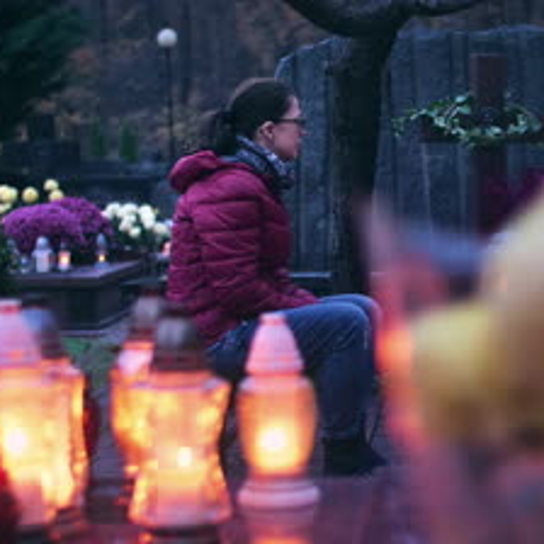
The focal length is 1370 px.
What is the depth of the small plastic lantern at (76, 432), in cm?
181.6
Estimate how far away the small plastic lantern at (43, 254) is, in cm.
971.9
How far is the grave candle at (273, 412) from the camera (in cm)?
184.8
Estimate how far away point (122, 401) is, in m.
1.941
